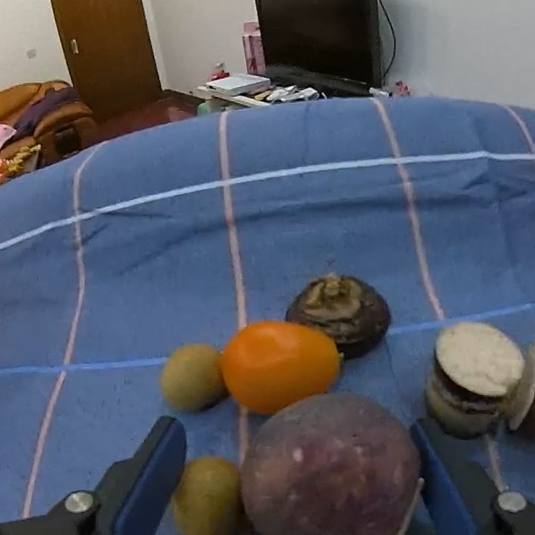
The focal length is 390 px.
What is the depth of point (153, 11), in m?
2.747
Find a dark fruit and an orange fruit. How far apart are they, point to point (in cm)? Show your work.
Dark fruit: at (339, 316), depth: about 14.8 cm
Orange fruit: at (278, 365), depth: about 12.4 cm
Gap in the image plane: about 2.7 cm
Depth gap = 14.8 - 12.4 = 2.4 cm
Total distance = sqrt(gap in the image plane^2 + depth gap^2) = sqrt(2.7^2 + 2.4^2) = 3.6 cm
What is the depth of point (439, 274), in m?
0.181
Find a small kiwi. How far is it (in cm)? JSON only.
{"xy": [208, 499], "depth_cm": 10.3}
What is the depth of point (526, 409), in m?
0.108
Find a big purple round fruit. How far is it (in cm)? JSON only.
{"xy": [330, 494], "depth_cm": 8.2}
